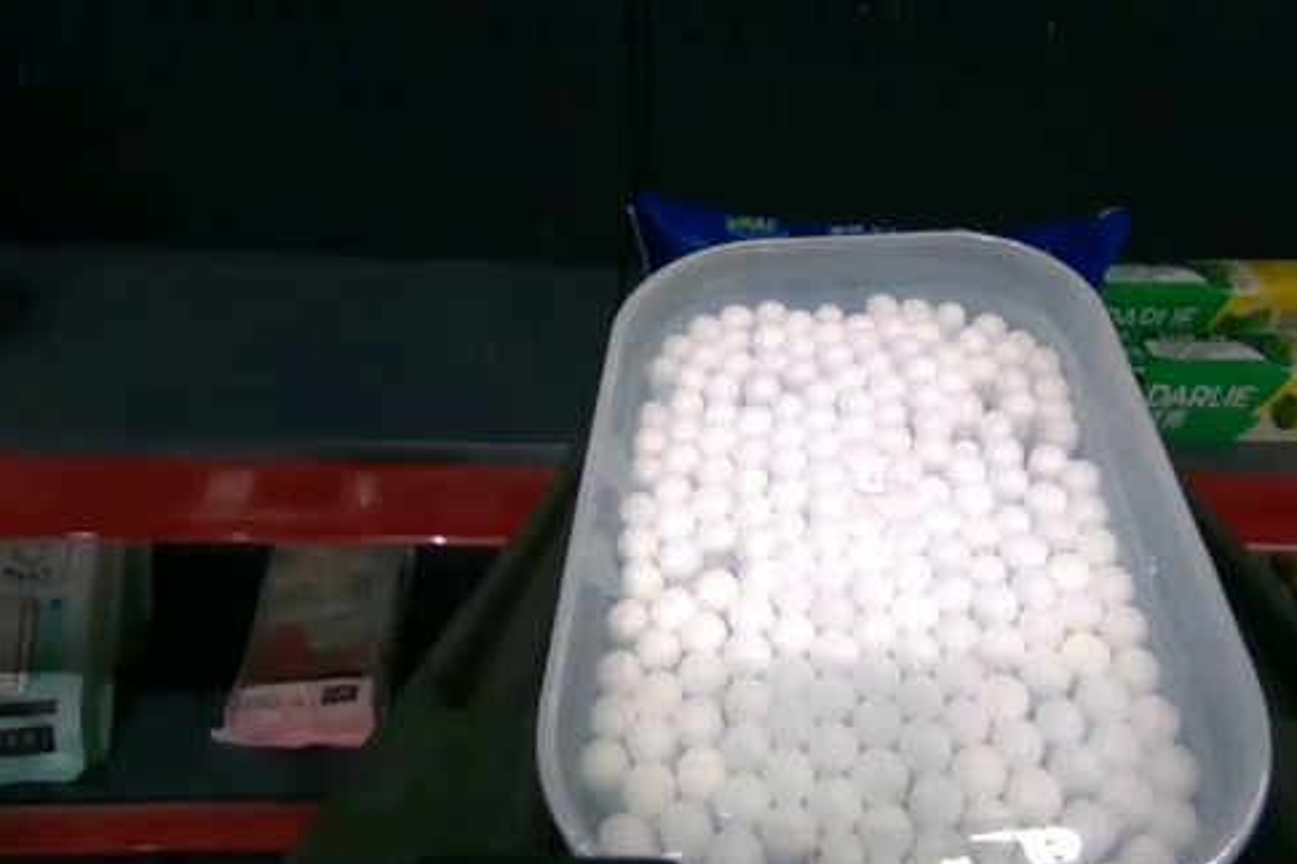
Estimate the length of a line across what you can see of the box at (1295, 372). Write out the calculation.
Actual size ~ 5.0 cm
Edge pixels: (1294, 438), (1296, 331)
Size in the image = sqrt((1296 - 1294)**2 + (438 - 331)**2) = 107 px
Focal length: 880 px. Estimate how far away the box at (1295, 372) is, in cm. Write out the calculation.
Depth = focal length * actual size / size in the image = 880 * 5.0 / 107 = 41.1 cm
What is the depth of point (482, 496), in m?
0.384
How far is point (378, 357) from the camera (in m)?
0.421
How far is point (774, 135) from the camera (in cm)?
57.7
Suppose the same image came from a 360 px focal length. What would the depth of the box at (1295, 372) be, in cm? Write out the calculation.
Depth = focal length * actual size / size in the image = 360 * 5.0 / 107 = 16.8 cm
